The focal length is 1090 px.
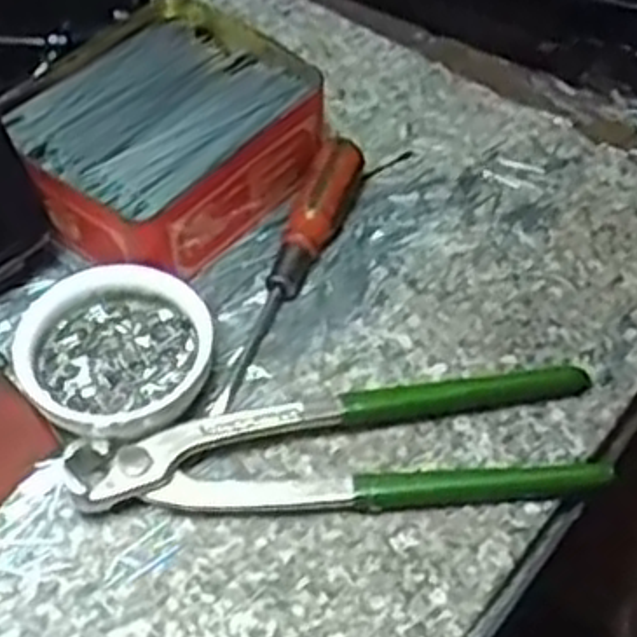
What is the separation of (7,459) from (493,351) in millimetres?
196

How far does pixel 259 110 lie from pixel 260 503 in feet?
0.595

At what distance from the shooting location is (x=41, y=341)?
43.6 centimetres

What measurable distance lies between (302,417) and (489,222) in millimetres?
146

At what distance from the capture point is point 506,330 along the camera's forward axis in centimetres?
46.2

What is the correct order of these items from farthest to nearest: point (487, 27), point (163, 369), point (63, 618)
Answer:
point (487, 27), point (163, 369), point (63, 618)

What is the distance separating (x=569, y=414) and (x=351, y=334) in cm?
9.7

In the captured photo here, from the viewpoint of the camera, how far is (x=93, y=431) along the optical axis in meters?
0.410

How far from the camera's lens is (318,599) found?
38.4 cm

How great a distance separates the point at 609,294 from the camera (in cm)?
47.3

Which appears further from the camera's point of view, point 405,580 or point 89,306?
point 89,306

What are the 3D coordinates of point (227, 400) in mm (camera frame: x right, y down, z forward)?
(-36, 33, 436)

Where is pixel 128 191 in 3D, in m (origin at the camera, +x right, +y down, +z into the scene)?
(-0.078, -0.053, 0.464)

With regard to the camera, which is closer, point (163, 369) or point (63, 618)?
point (63, 618)

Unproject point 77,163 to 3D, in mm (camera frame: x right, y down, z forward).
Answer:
(-101, -65, 472)

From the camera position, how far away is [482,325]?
463 mm

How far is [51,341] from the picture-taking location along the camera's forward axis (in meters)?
0.442

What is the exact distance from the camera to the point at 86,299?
44.6cm

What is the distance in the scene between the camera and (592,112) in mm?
592

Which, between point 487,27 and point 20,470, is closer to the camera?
point 20,470

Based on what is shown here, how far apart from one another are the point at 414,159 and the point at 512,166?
0.155ft

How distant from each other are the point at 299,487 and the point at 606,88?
31.5 cm

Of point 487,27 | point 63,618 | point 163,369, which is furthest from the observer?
point 487,27
